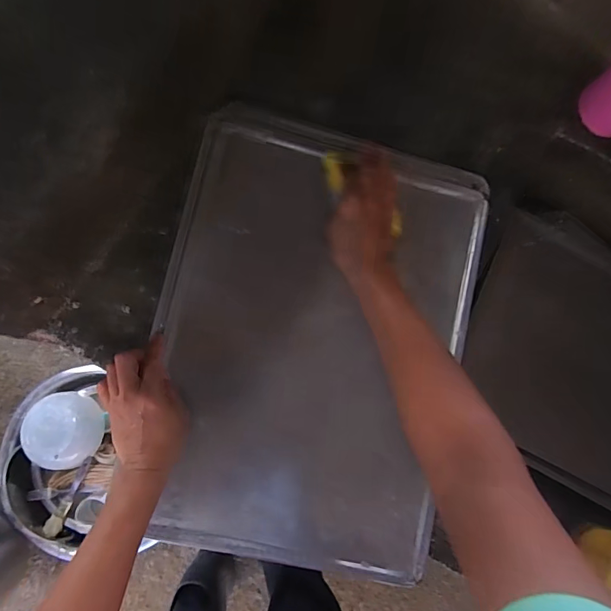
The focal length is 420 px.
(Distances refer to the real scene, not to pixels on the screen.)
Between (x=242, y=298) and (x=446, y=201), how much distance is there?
267 millimetres

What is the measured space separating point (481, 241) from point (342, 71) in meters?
0.26

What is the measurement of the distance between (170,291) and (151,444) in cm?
15.8

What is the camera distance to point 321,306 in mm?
460

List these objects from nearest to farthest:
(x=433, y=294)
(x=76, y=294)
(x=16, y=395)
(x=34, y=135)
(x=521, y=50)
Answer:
(x=34, y=135) → (x=76, y=294) → (x=433, y=294) → (x=521, y=50) → (x=16, y=395)

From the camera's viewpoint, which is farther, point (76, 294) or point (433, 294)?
point (433, 294)

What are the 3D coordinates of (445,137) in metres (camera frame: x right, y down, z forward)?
(0.170, -0.204, 0.535)

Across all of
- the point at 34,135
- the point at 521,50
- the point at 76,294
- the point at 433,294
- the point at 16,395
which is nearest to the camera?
the point at 34,135

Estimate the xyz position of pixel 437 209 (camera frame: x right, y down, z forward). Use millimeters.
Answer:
(153, -112, 509)

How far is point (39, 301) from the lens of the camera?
0.39 meters

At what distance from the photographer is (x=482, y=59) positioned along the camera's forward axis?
556mm

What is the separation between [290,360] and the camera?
46.3 cm

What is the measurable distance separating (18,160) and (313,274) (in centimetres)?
27.6

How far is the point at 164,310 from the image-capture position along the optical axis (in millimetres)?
443

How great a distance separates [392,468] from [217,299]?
10.40 inches

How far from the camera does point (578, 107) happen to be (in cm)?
58.0

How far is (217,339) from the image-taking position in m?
0.45

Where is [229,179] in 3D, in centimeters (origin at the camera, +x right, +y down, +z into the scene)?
(-8.5, -13.7, 47.3)

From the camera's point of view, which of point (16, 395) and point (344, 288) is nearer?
point (344, 288)

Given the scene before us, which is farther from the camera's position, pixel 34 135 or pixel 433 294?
pixel 433 294

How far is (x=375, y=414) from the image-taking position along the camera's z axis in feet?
1.51

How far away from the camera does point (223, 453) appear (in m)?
0.44

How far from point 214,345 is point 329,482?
0.640 ft
